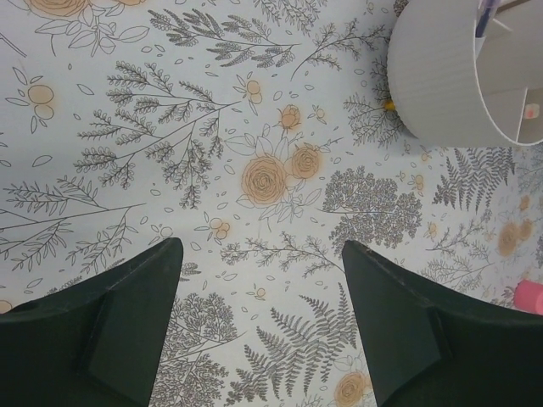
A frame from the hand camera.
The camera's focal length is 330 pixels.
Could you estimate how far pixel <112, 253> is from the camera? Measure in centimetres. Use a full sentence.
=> Pixel <112, 253> appears at a camera distance of 22.3 centimetres.
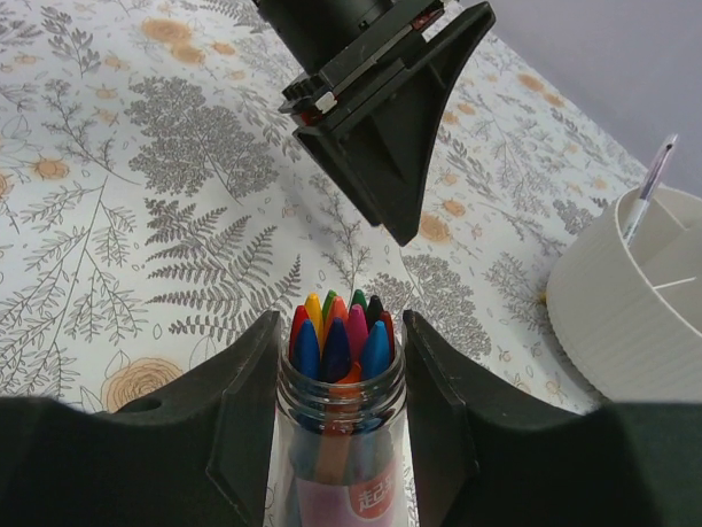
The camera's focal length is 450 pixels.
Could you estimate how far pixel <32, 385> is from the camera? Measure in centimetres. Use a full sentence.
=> Pixel <32, 385> appears at a camera distance of 21.6 centimetres.
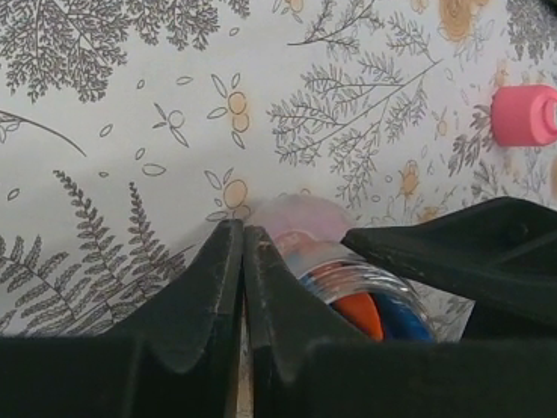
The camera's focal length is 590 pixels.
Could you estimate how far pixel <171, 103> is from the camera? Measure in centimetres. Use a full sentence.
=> Pixel <171, 103> appears at a camera distance of 21.3 centimetres.
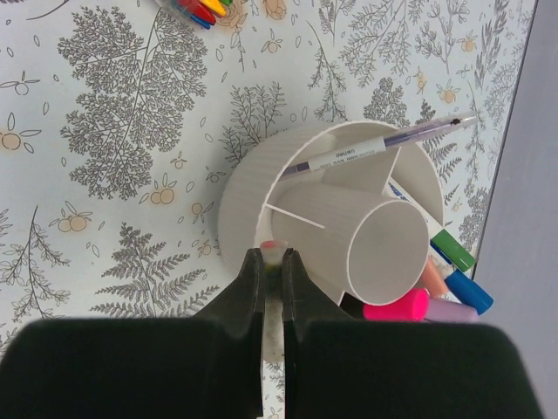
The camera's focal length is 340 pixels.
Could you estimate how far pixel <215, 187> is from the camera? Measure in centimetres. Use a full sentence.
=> Pixel <215, 187> appears at a camera distance of 26.4 centimetres.
